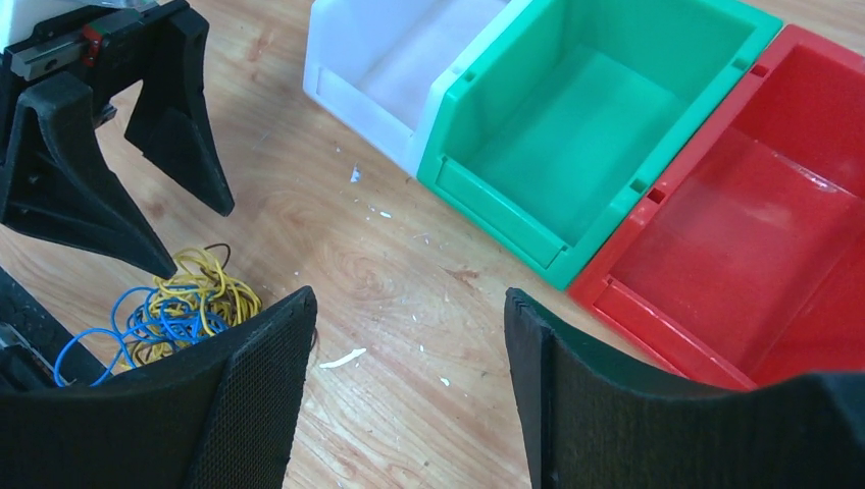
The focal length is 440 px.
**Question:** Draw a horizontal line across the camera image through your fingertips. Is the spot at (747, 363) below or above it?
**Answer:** The spot at (747, 363) appears below the fingertips in the camera image.

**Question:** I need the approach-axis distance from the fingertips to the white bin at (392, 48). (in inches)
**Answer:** Around 10.9 in forward.

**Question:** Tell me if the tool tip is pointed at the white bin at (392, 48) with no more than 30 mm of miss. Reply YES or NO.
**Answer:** NO

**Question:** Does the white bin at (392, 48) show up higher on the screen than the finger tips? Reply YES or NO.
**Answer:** YES.

